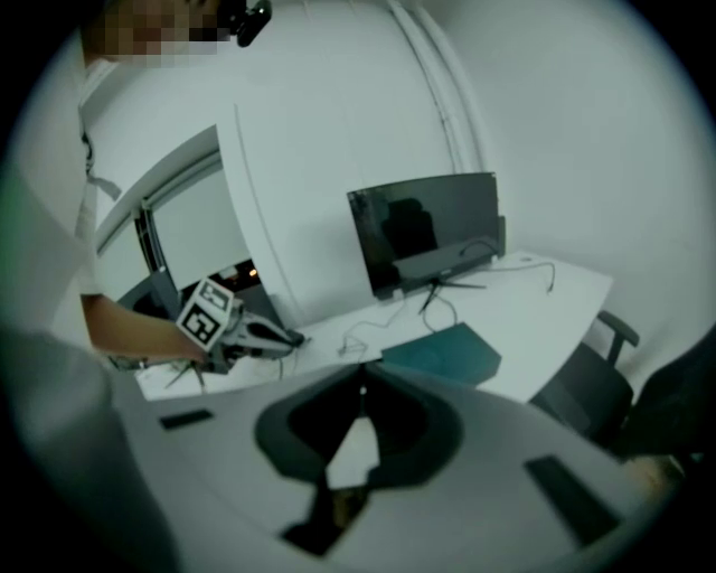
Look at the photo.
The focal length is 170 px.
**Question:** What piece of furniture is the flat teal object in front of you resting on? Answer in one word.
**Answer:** Desk

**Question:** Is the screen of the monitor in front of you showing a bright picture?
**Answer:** No, the screen is dark.

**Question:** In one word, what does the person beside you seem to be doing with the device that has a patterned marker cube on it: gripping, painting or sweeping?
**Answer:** Gripping

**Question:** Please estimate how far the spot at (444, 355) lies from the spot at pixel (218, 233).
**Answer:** 114.1 centimeters

